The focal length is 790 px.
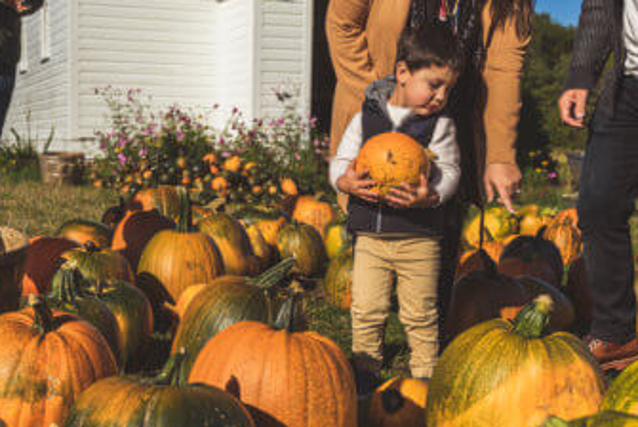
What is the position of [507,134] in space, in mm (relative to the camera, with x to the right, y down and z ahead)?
(853, -357, 3726)

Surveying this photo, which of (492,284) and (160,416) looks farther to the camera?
(492,284)

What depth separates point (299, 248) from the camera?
19.4 feet

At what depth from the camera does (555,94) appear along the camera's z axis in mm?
27863

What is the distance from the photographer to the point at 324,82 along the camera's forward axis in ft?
63.4

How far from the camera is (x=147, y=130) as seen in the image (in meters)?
13.1

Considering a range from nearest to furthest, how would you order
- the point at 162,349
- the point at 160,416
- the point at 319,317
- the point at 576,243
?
1. the point at 160,416
2. the point at 162,349
3. the point at 319,317
4. the point at 576,243

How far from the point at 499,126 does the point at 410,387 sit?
51.7 inches

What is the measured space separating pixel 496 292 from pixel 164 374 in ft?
8.22

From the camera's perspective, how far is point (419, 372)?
3.68 meters

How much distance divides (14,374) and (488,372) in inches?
62.0

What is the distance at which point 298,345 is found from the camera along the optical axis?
2.60 metres

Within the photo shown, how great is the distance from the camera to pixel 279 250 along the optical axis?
6.05 metres

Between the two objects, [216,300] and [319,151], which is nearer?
[216,300]

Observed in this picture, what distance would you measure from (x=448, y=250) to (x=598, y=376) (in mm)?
1296

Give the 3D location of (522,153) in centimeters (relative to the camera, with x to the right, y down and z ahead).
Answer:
(416, -122, 1680)

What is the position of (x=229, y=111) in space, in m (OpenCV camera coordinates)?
(-1.67, -1.88, 14.62)

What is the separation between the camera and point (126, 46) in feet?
46.8

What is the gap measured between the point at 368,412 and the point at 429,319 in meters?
0.59

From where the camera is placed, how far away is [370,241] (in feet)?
12.0

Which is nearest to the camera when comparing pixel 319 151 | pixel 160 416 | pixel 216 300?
pixel 160 416

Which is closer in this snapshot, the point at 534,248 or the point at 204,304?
the point at 204,304

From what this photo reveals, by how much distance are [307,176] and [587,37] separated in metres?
8.78
